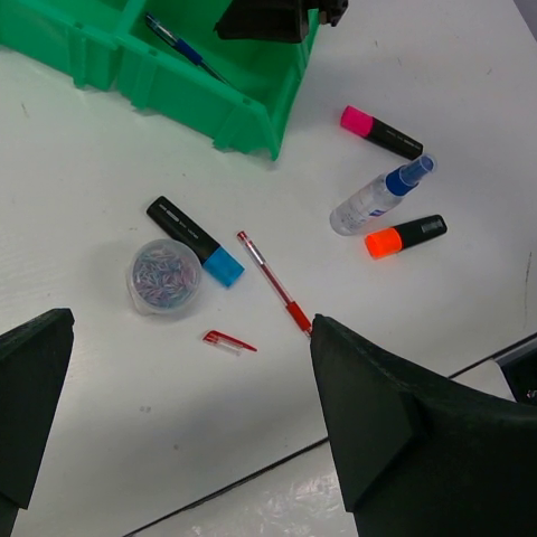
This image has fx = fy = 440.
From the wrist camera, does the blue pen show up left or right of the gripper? Left
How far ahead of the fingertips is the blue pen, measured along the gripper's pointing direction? ~378 mm
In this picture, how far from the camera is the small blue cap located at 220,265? ~404 mm
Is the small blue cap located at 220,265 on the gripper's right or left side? Right
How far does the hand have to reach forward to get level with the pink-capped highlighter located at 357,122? ~363 mm
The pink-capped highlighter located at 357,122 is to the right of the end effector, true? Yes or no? Yes
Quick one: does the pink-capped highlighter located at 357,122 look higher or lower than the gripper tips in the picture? Higher
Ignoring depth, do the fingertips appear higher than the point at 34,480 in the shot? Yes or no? Yes
